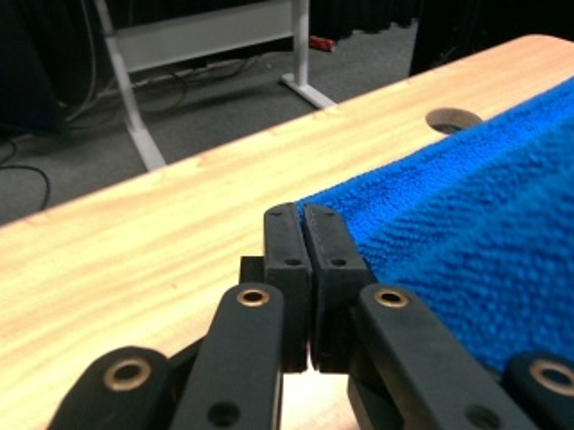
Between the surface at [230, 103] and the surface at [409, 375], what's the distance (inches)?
Best guess: 68 inches.
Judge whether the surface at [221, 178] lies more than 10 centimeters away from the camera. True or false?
True.
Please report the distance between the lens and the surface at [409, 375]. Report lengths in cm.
6 centimeters or so.
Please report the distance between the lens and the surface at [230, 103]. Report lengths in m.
Roughly 1.68 meters.
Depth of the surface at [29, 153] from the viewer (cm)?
That's 142 centimeters.
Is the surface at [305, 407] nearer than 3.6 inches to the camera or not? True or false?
False.
